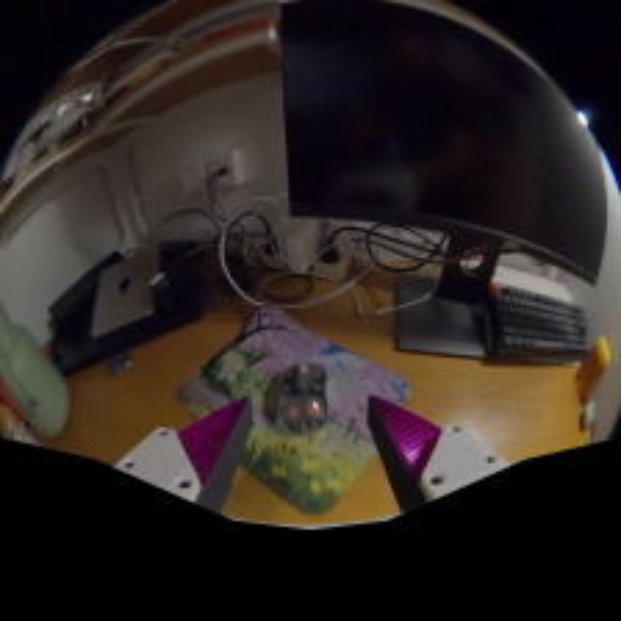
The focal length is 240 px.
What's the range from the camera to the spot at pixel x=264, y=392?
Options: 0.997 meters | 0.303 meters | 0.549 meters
0.303 meters
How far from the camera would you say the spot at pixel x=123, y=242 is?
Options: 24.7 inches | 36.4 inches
24.7 inches
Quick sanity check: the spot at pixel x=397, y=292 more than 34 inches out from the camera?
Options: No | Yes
No
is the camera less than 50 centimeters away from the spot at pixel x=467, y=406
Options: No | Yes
Yes
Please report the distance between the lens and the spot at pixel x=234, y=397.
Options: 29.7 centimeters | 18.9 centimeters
29.7 centimeters
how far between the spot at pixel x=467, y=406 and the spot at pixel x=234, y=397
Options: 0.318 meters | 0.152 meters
0.318 meters
